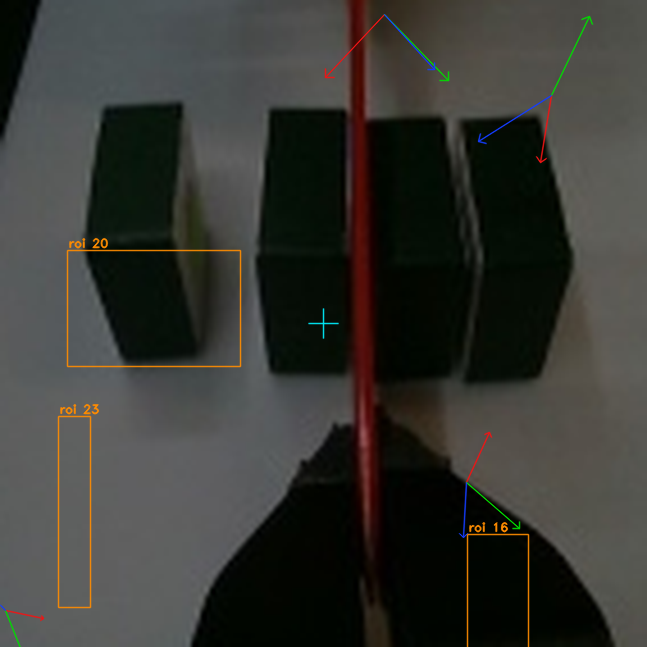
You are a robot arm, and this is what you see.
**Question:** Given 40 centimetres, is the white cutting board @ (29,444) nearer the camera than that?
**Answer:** Yes

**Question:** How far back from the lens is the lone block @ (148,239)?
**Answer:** 14.9 centimetres

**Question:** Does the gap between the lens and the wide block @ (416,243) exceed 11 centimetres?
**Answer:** Yes

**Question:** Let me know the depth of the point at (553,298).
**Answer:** 14.9 centimetres

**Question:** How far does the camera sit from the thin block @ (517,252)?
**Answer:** 14.3 centimetres

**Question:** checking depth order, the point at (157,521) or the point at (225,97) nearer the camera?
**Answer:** The point at (157,521)

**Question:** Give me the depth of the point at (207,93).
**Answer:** 22.4 centimetres

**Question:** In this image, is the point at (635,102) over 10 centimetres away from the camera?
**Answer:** Yes

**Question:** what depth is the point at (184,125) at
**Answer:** 16.5 centimetres

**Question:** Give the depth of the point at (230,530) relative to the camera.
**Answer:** 15.5 centimetres

